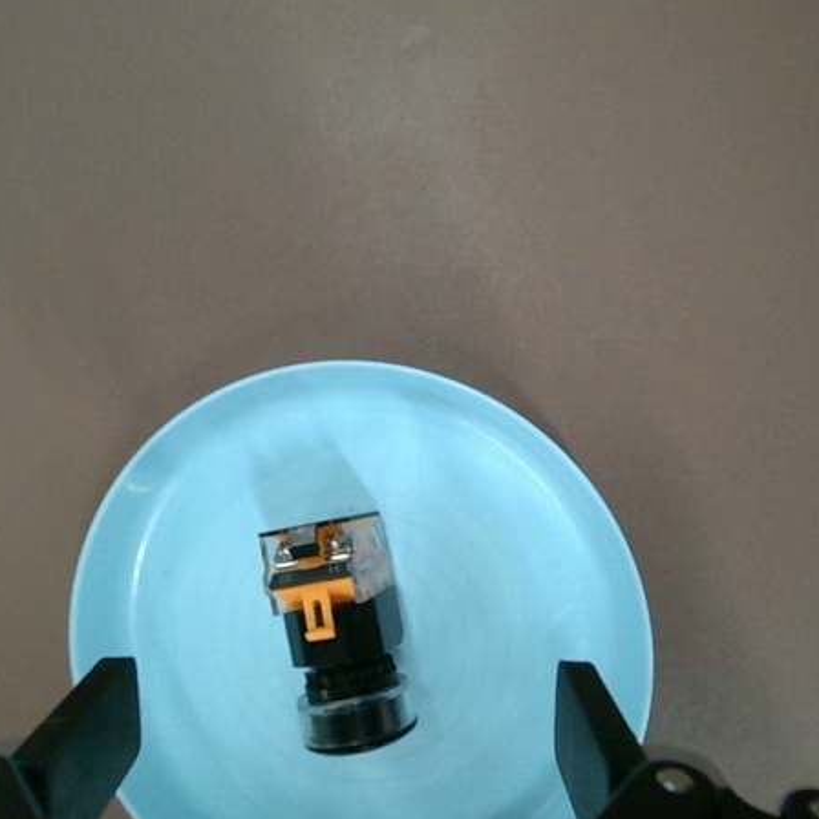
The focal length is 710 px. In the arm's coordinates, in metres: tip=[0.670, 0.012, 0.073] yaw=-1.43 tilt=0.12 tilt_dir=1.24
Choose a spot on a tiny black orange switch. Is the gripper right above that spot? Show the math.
Tiny black orange switch: at (333, 629)
Spot straight below the gripper: (371, 643)
Offset right in the picture ≈ -0.010 m
Offset up in the picture ≈ 0.006 m
Picture right, in the arm's axes = (cos(yaw), sin(yaw)) = (cos(-1.43), sin(-1.43)) = (0.140, -0.990)
Picture up, in the arm's axes = (-sin(yaw), cos(yaw)) = (0.990, 0.140)
Move = offset right × picture right + offset up × picture up = -0.010 × (0.140, -0.990) + 0.006 × (0.990, 0.140) = (0.005, 0.011) m
Goal = tip + move = (0.670, 0.012) + (0.005, 0.011) = (0.675, 0.023) m
Length of the move = √(0.005² + 0.011²) = 0.012 m
Lined up (within 0.02 m)? 0.012 < 0.02, so yes
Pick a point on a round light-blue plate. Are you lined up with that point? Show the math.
Round light-blue plate: at (169, 536)
Spot straight below the gripper: (371, 643)
Offset right in the picture ≈ -0.073 m
Offset up in the picture ≈ 0.026 m
Picture right, in the arm's axes = (cos(yaw), sin(yaw)) = (cos(-1.43), sin(-1.43)) = (0.140, -0.990)
Picture up, in the arm's axes = (-sin(yaw), cos(yaw)) = (0.990, 0.140)
Move = offset right × picture right + offset up × picture up = -0.073 × (0.140, -0.990) + 0.026 × (0.990, 0.140) = (0.016, 0.076) m
Goal = tip + move = (0.670, 0.012) + (0.016, 0.076) = (0.686, 0.088) m
Length of the move = √(0.016² + 0.076²) = 0.078 m
Lined up (within 0.02 m)? 0.078 ≥ 0.02, so no
